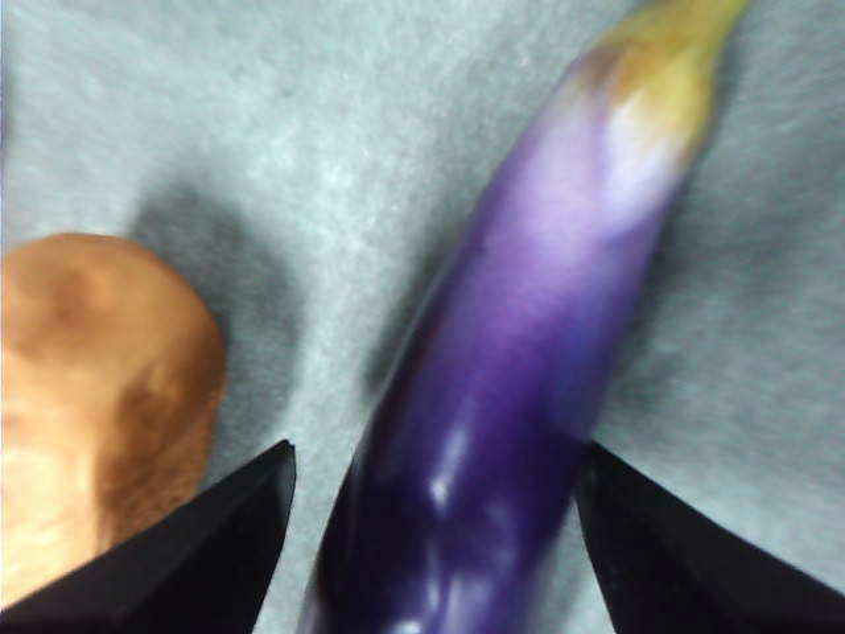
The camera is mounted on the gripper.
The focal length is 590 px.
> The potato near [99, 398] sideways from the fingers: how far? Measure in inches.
2.4 inches to the left
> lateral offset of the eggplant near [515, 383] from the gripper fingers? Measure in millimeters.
12 millimeters to the right
